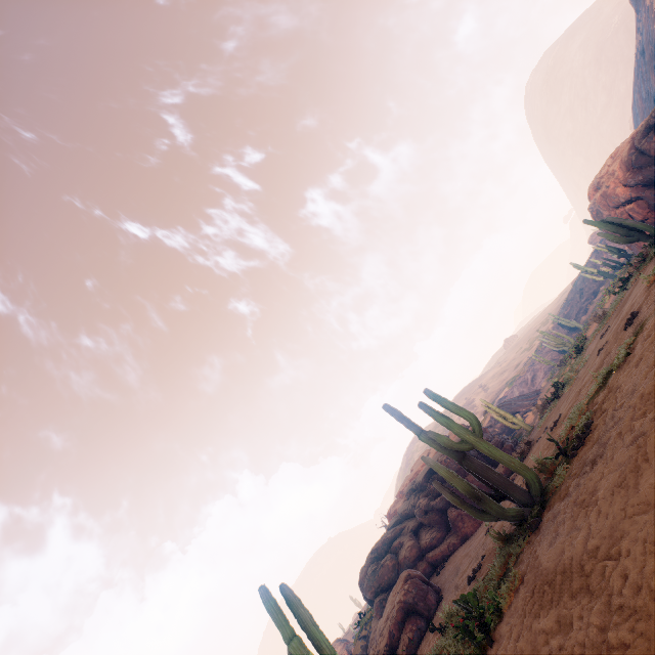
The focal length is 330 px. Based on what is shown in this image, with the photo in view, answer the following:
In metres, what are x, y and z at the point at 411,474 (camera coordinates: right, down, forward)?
(5.87, 10.22, 22.78)

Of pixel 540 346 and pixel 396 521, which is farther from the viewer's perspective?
pixel 540 346

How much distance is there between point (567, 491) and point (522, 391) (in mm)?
59036

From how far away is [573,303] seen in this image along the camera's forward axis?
59438mm

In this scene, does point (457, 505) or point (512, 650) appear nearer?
point (512, 650)

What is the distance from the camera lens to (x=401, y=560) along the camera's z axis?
16.9 m

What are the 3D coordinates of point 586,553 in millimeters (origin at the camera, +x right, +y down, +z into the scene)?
(2686, 2336, 3391)

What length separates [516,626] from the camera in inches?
155

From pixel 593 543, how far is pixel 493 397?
69.0m

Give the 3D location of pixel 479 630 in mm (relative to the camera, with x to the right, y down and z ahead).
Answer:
(2061, 4115, 4441)

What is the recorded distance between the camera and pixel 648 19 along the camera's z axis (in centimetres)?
4341

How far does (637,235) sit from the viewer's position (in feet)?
49.1

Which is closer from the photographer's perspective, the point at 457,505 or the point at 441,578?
the point at 457,505

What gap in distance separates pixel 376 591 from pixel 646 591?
19.5 metres

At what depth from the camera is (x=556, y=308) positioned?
73.2 meters

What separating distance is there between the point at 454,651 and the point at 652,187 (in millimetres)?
27226

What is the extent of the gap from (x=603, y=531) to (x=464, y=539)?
47.9 feet

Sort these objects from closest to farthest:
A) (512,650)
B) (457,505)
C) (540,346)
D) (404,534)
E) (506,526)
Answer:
(512,650)
(457,505)
(506,526)
(404,534)
(540,346)

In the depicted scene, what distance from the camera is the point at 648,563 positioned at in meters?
2.29

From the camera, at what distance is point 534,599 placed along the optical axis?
393 centimetres

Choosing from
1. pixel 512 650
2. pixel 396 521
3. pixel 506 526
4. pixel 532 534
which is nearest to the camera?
pixel 512 650

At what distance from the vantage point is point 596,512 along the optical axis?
146 inches

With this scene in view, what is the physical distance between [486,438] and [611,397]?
14.9m
